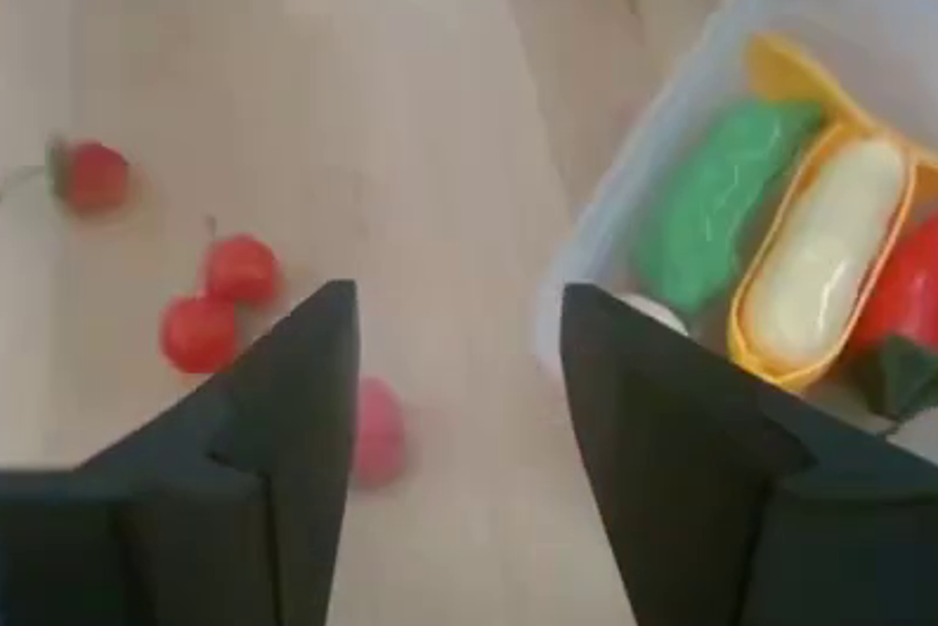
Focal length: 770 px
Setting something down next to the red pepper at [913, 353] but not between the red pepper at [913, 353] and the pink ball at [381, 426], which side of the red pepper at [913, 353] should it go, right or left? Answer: Right
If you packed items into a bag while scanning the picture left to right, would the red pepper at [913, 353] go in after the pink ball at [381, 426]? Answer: Yes
